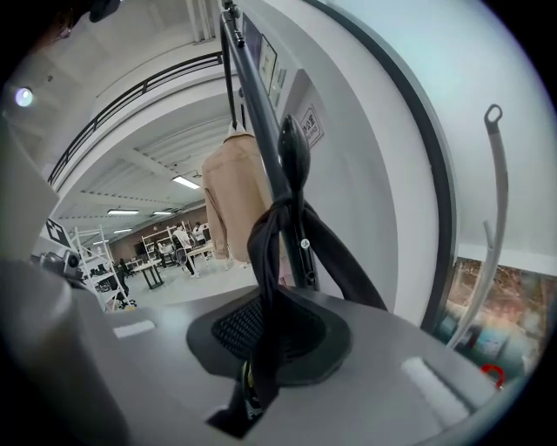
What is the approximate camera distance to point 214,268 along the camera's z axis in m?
3.819

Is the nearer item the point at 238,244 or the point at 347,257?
the point at 347,257

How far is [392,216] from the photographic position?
0.202m

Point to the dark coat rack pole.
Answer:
[254, 114]

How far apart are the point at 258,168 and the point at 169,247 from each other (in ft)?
19.280

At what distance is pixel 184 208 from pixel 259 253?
6.019 meters

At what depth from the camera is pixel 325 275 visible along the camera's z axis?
2.204 feet

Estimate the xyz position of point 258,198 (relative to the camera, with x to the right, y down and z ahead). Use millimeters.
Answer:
(-97, -127, 708)

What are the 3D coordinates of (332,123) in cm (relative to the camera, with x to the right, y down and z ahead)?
(13.9, -24.3, 26.8)

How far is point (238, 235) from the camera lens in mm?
694

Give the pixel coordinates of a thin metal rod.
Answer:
(501, 193)

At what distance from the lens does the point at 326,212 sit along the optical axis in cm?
48.7

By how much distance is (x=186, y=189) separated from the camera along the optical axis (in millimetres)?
4175

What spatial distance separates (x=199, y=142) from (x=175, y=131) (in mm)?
632

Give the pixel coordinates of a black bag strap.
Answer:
(271,253)

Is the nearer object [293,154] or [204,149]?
[293,154]

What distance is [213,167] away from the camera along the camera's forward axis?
27.11 inches

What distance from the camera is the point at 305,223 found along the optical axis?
106mm

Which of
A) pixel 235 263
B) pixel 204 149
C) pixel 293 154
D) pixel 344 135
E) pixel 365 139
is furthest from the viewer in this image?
pixel 235 263

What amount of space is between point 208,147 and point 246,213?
275.1cm
